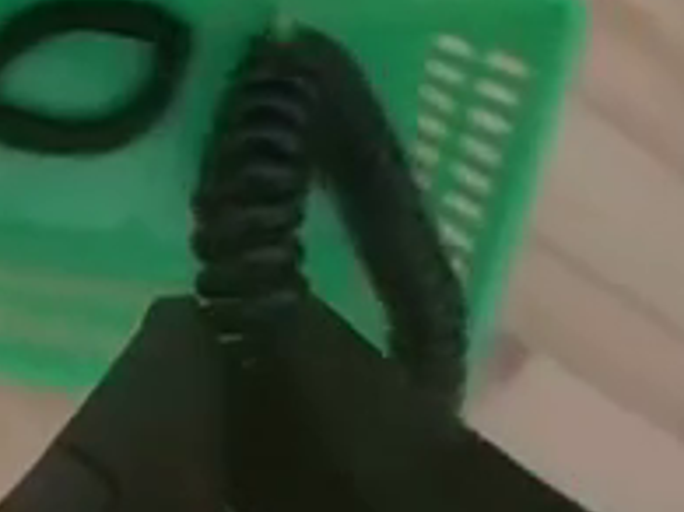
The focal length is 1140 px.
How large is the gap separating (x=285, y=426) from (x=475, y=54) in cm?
21.4

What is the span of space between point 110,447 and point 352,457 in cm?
1.5

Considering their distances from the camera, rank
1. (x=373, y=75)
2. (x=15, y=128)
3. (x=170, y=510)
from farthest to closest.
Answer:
(x=373, y=75), (x=15, y=128), (x=170, y=510)

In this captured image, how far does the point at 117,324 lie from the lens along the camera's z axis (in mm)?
285

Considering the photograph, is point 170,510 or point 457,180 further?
point 457,180

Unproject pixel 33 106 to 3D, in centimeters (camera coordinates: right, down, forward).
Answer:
(-8.0, -3.8, 28.5)

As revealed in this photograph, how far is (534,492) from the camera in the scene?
0.242 ft

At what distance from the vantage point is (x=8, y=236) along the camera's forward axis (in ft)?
0.973

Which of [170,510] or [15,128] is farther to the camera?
[15,128]

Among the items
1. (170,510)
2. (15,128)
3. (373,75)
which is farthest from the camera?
(373,75)

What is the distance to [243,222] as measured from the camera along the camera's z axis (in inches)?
4.35

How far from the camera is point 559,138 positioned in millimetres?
330

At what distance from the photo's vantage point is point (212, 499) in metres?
0.069

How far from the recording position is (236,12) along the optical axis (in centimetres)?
29.1

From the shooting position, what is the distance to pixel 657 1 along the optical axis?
1.067ft

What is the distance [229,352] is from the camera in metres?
0.093

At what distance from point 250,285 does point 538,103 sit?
0.170 metres

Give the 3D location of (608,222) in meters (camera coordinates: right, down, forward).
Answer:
(0.073, -0.010, 0.342)

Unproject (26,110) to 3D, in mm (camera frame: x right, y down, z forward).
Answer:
(-81, -37, 282)

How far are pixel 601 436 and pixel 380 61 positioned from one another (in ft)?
0.448

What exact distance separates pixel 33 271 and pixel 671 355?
0.189 metres

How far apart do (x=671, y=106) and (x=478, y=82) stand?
76mm
